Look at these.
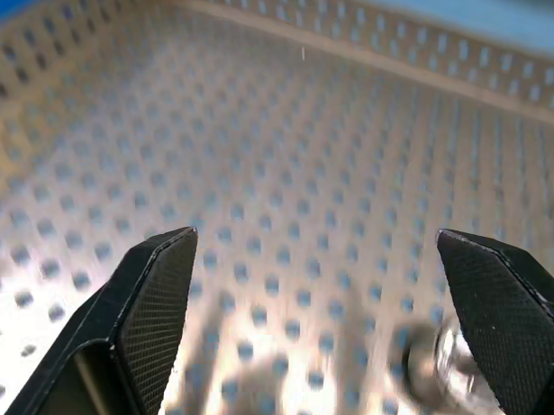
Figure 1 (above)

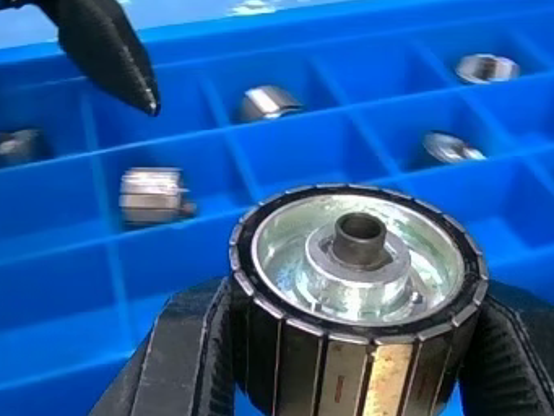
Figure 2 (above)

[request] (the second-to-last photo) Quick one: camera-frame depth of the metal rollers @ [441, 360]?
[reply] Around 0.131 meters
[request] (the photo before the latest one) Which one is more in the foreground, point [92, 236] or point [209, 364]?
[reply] Point [209, 364]
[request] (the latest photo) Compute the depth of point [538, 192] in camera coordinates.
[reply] Around 0.255 meters
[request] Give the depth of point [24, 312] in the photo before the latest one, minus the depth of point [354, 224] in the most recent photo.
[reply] 0.054 meters
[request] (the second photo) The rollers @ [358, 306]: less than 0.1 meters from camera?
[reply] Yes
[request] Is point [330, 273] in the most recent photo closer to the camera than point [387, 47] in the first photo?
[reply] Yes
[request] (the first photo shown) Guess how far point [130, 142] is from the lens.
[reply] Around 0.198 meters
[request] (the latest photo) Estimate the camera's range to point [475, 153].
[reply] Around 0.273 meters
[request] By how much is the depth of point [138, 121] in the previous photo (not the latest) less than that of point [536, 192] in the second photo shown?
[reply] 0.048 meters
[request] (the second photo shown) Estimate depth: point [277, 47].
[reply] Around 0.302 meters
